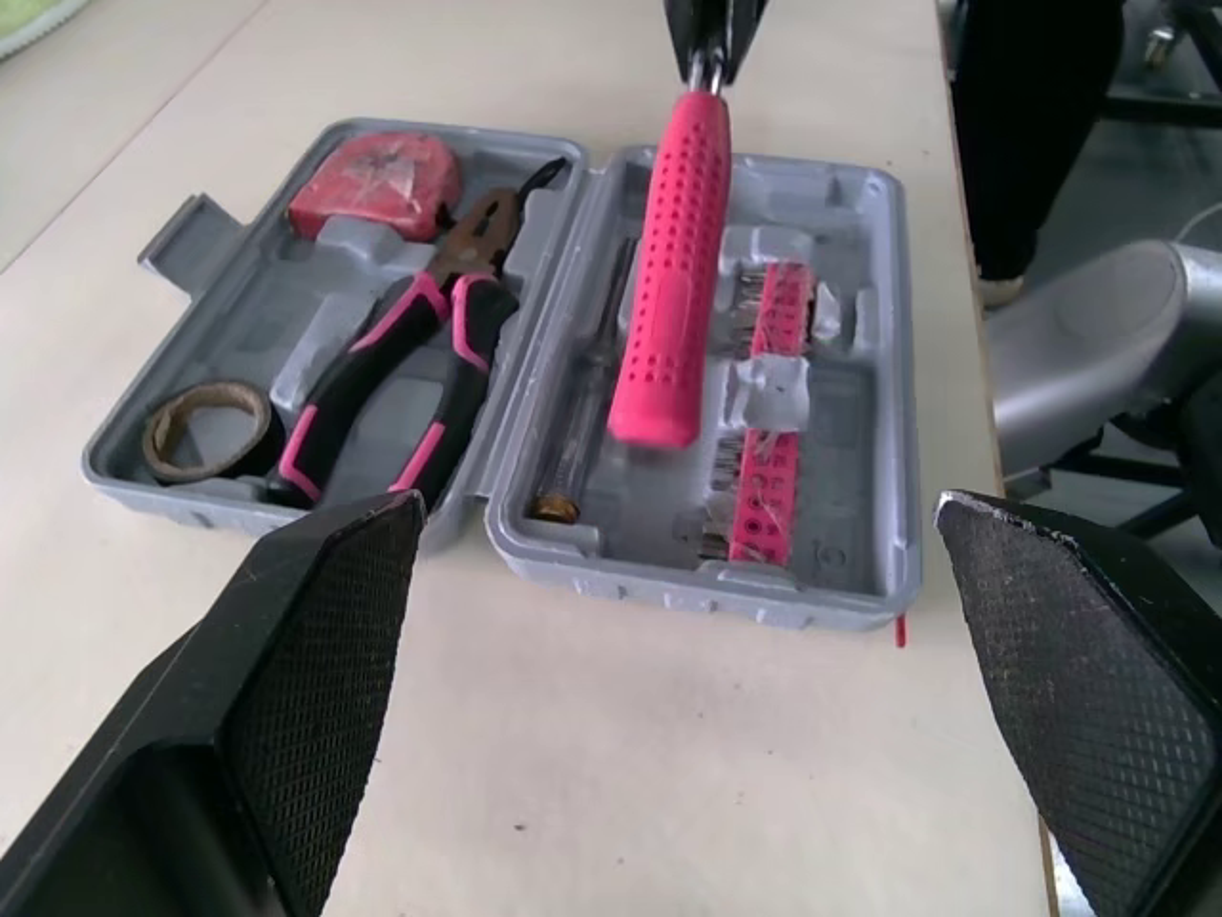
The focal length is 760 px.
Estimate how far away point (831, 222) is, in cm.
30.8
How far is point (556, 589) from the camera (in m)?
0.22
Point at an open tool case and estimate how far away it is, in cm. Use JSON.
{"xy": [671, 583], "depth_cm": 20.1}
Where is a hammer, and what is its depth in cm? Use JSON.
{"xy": [671, 268], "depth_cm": 20.5}
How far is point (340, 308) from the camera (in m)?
0.27
